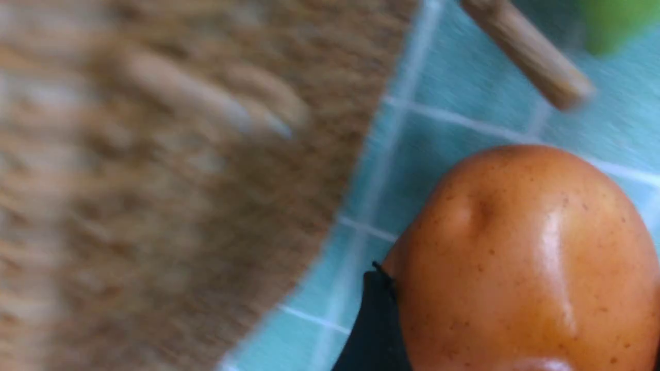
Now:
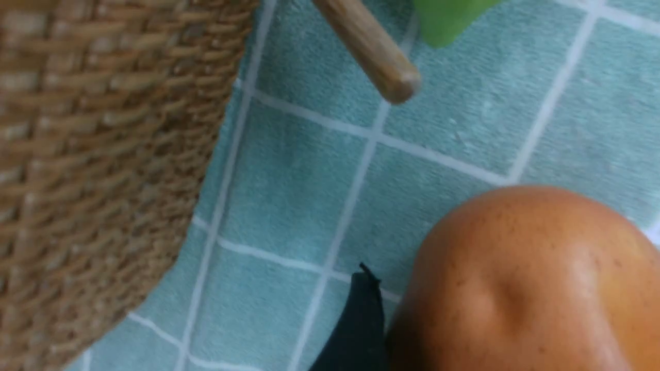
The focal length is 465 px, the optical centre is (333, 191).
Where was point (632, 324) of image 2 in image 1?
moved
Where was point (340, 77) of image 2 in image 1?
[496, 87]
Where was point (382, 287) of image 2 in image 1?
hidden
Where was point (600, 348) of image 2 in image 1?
moved
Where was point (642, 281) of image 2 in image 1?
moved
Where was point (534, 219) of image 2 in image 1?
moved
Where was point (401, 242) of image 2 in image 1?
hidden
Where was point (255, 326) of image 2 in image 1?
hidden
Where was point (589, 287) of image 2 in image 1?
moved
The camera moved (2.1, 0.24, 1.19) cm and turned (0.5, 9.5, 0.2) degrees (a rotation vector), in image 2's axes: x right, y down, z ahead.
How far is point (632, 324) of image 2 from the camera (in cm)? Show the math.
Same point in image 1: it moved, so can't triangulate
Depth ≈ 8.1 cm
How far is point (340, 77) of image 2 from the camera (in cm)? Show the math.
Same point in image 1: (496, 87)
Lens distortion: small
With the camera's turn undone = (496, 87) rotated by (-0.5, -9.5, -0.2) degrees = (413, 95)
Parallax in x = 413 - 340 = 73 px
Pixels from centre = 413 - 333 = 80 px
Depth = (focal length · move right - pixels from centre · move ahead) / parallax = (465 · 2.1 - 80 · 1.19) / 73 = (976.5 - 95.2) / 73 = 881.3 / 73 = 12.1 cm
